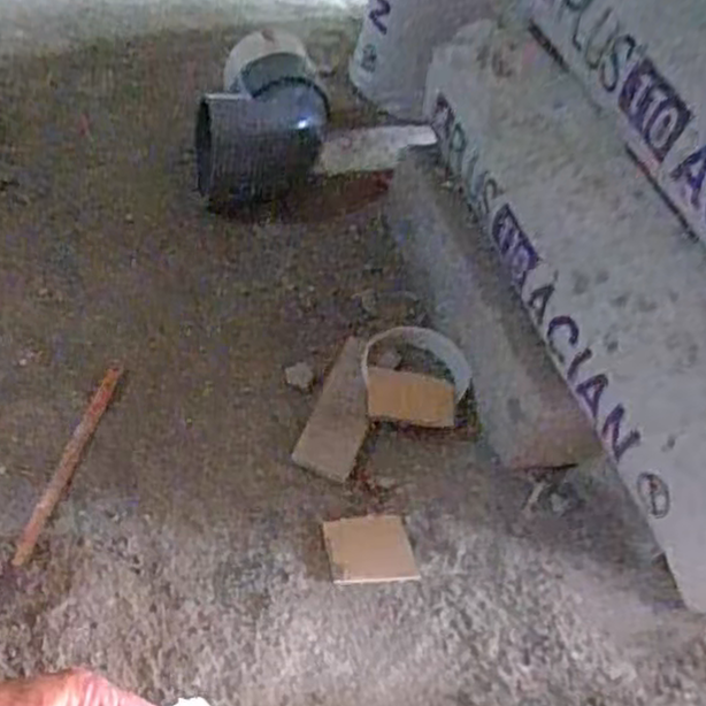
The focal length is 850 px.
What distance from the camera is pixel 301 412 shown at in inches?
28.40

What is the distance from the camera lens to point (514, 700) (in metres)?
0.590

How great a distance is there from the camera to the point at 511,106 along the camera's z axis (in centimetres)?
81.2

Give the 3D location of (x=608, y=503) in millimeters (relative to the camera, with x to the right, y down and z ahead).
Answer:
(198, 127, 729)

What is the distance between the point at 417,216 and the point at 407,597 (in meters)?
0.371

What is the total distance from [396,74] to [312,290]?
382mm

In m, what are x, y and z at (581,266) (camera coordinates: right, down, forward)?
(0.158, -0.055, 0.693)

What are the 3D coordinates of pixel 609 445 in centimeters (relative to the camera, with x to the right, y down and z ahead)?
(17.1, 7.0, 63.5)

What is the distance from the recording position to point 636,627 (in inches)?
26.35

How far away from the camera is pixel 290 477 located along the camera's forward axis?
0.673 meters

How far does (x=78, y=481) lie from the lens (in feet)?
2.019

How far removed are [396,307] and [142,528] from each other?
334 millimetres

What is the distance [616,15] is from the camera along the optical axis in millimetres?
700

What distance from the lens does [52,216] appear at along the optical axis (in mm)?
825

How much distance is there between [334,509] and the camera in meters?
0.656

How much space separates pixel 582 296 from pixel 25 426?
43.0 centimetres

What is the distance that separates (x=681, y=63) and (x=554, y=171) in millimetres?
116
